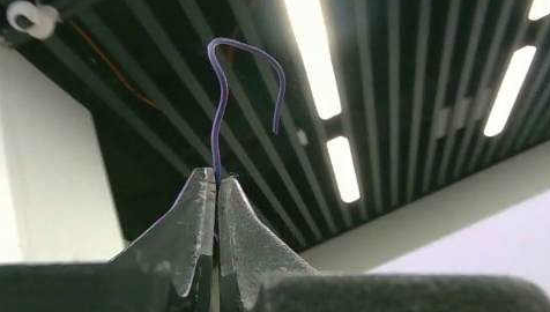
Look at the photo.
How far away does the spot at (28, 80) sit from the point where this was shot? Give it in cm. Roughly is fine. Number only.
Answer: 145
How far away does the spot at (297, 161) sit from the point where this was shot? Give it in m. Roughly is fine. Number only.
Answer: 3.00
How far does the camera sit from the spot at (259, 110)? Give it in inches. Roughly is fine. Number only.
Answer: 96
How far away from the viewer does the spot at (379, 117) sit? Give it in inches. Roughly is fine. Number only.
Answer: 114
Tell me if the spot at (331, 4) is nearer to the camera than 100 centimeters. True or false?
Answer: false
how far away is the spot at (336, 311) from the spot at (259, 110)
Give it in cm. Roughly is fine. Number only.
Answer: 243
